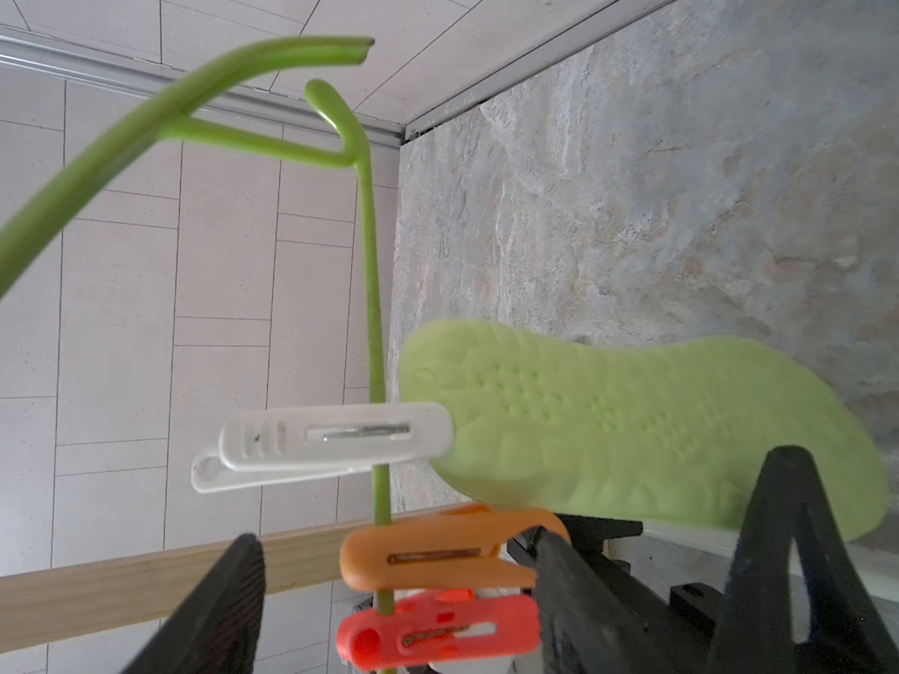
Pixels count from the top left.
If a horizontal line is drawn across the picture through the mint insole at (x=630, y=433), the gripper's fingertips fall below it.
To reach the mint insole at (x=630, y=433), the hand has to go right.
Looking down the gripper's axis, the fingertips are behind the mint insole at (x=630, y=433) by 2in.
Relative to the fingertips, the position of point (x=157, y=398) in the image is higher.
